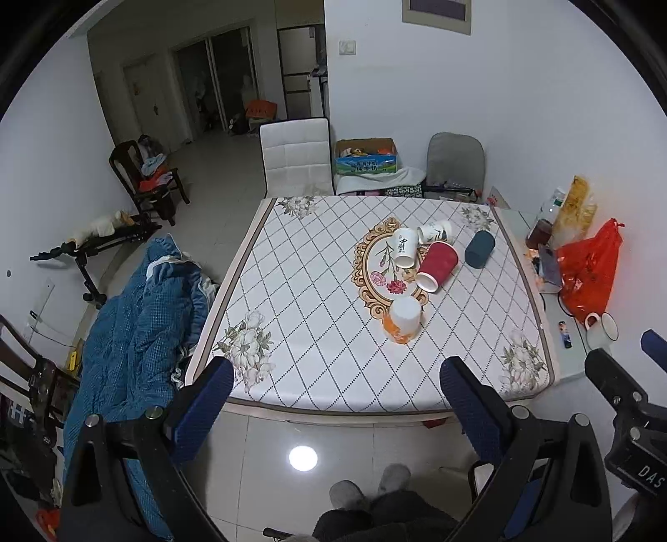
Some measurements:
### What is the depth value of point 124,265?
Around 182.7 cm.

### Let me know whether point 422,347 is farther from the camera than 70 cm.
no

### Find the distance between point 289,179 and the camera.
Point 289,179 sits about 148.5 cm away.

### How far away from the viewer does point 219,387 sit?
It's about 9.3 cm away.

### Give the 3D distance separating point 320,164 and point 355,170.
Somewhere around 23.2 cm.

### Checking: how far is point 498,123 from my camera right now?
107.8 cm from the camera.

